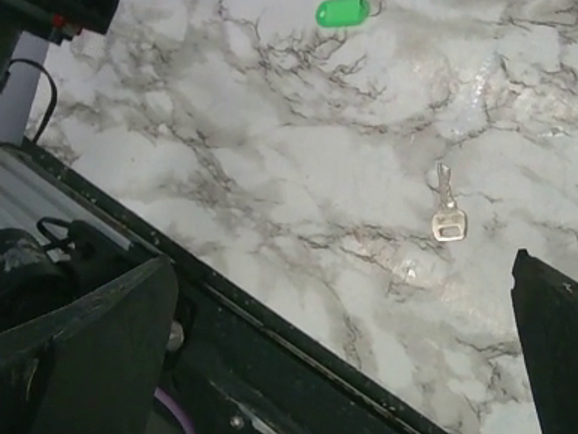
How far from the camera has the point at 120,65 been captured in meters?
0.626

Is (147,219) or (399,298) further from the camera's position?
(147,219)

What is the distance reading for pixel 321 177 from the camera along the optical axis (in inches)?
18.33

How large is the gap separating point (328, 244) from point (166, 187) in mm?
193

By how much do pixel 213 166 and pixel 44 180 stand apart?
26.9 cm

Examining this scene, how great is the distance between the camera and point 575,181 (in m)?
0.345

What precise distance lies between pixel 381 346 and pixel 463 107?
182 mm

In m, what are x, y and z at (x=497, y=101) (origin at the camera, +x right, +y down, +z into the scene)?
(0.139, -0.078, 0.377)

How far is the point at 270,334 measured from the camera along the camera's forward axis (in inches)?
19.57

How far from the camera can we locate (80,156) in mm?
664

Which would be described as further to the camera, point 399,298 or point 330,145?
point 330,145

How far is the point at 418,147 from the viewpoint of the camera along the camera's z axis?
0.413 m

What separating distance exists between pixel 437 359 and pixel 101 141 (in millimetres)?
423

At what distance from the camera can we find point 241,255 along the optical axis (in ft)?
1.693

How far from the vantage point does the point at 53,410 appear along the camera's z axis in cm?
9.7

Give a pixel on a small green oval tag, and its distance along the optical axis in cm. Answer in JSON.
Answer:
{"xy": [340, 12], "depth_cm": 45.3}

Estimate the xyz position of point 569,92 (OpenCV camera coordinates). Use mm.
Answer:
(176, -79, 348)

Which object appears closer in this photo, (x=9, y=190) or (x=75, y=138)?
(x=75, y=138)
